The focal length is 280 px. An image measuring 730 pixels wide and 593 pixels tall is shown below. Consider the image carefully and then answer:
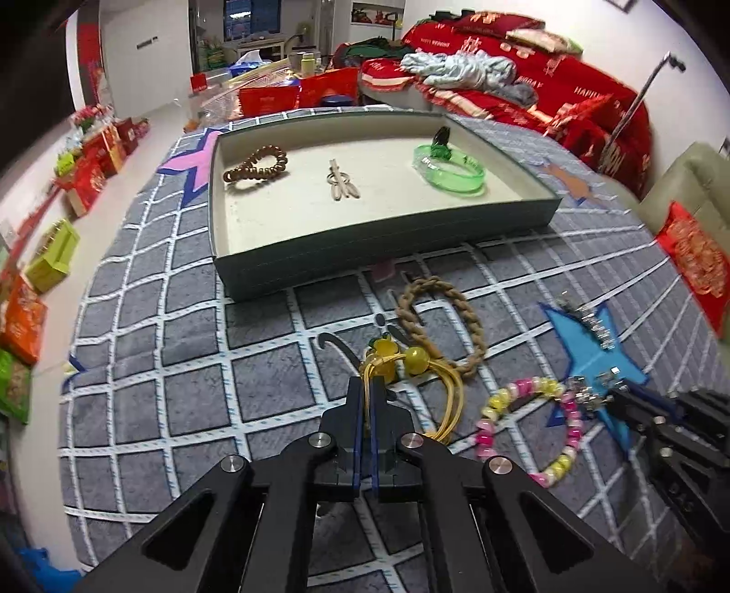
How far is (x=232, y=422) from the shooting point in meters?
0.114

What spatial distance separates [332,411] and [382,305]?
0.078 meters

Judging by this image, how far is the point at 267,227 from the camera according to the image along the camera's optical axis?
18.8 cm

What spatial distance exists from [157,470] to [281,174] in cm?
24.7

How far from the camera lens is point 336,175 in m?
0.225

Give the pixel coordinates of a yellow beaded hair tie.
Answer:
[402, 360]

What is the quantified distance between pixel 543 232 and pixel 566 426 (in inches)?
7.09

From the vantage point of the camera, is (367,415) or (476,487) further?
(367,415)

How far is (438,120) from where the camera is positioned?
0.306 m

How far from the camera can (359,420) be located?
89mm

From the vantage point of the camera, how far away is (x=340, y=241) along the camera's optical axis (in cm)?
14.8

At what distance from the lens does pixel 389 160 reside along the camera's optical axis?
0.257m

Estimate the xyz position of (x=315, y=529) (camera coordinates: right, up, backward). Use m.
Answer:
(-0.023, -0.092, -0.092)

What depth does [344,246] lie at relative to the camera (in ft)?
0.498

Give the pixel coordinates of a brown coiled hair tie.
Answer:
(256, 169)

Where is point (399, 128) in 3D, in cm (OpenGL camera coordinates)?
(3.9, 23.0, -29.7)

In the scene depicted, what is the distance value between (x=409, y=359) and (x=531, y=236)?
0.581ft

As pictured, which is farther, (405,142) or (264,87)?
(264,87)

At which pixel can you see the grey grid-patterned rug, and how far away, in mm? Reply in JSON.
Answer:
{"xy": [183, 346], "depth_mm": 131}

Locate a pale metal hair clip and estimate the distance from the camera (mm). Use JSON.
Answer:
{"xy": [341, 182], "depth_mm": 221}

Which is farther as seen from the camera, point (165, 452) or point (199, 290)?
point (199, 290)

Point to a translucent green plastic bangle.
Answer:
(450, 171)
